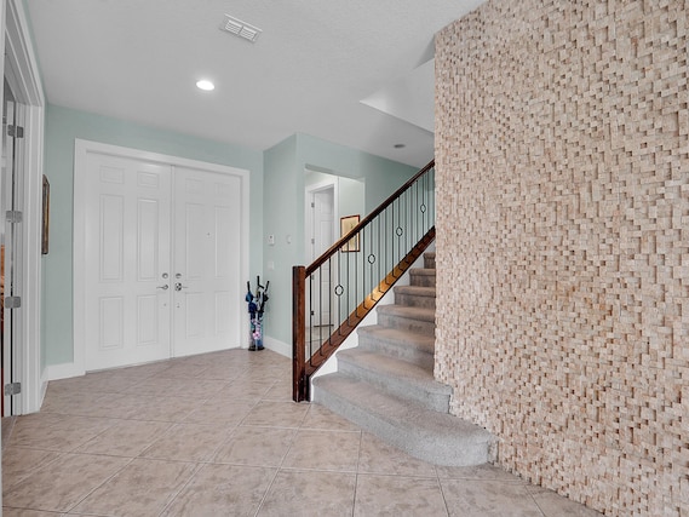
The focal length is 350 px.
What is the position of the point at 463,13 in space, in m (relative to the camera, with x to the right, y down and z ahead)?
(0.72, -1.47, 2.10)

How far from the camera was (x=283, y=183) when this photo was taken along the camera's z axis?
420 centimetres

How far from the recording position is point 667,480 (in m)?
1.38

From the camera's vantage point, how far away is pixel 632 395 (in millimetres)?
1459

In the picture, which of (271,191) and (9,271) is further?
(271,191)

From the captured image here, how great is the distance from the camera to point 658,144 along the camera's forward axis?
1.40 m

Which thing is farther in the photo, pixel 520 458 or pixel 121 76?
pixel 121 76

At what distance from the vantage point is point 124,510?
5.12 feet

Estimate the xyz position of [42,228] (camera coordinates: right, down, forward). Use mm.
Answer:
(-2450, -247, 2892)

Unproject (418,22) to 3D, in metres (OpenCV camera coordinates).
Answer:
(0.46, -1.48, 2.18)

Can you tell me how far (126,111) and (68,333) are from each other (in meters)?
2.19

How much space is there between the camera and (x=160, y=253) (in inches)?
154

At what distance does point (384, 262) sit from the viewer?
5.06m

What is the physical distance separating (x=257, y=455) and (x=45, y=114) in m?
3.50

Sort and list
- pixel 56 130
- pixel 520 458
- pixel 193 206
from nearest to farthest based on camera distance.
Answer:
pixel 520 458 < pixel 56 130 < pixel 193 206

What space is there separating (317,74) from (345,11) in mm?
722

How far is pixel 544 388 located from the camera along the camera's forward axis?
5.62 feet

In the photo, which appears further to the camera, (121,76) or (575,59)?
(121,76)

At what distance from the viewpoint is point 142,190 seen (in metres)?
3.82

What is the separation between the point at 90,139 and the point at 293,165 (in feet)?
6.54

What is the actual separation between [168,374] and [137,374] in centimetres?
30

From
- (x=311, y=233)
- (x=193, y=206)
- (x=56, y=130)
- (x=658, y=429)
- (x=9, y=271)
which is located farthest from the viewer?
(x=311, y=233)

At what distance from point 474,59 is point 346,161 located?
8.41 ft
